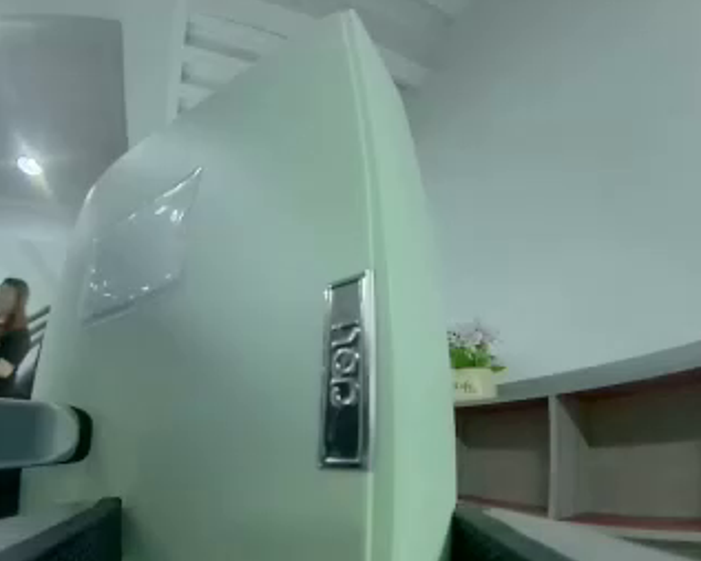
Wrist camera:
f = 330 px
Camera-to-surface at (553, 96) range? Answer in m.
=> Approximately 0.88 metres.
What distance separates the surface at (578, 235) from the surface at (551, 438)? Answer in m.
=> Approximately 0.45 metres.
Of the surface at (202, 67) and the surface at (169, 54), which sits deeper in the scene?
=> The surface at (202, 67).
Estimate the distance between the camera and the surface at (578, 235). Answer in m.
=> Approximately 0.72 metres.
Kindly provide the distance between the surface at (553, 96) and the surface at (169, 54). Answer in m.
=> Approximately 1.62 metres.
